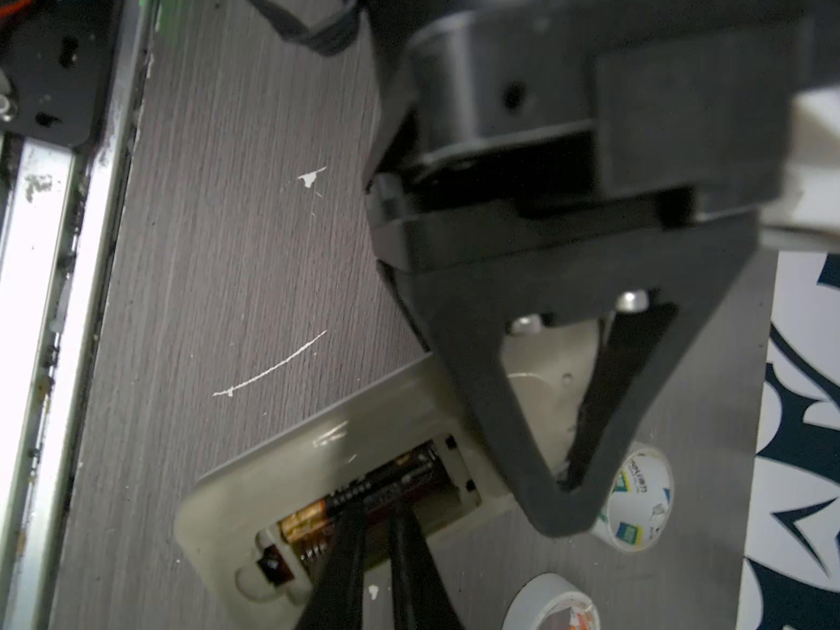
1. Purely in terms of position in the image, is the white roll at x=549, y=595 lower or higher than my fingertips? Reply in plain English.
The white roll at x=549, y=595 is lower in the image.
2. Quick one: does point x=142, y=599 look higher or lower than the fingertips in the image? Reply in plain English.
Point x=142, y=599 is lower in the image.
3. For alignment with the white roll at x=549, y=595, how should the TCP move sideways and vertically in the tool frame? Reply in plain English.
Slide 14.7 cm to the right and 25.3 cm down.
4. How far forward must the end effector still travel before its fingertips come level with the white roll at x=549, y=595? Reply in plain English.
I'd say 11.0 cm.
